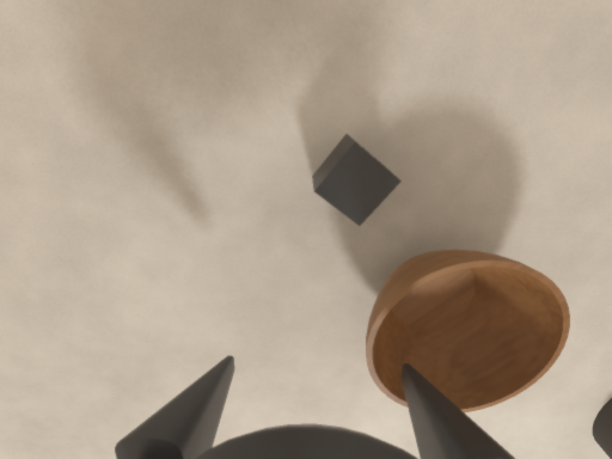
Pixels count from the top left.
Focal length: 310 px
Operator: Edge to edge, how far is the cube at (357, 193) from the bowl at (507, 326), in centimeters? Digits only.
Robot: 2.7
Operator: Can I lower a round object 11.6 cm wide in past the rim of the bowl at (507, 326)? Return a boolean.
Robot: False
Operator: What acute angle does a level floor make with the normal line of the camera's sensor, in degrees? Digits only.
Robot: 66
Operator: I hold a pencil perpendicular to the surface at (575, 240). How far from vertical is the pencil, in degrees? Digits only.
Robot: 0
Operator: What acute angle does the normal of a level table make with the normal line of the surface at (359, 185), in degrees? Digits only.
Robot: 0
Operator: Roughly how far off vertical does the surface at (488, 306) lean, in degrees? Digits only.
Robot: 30
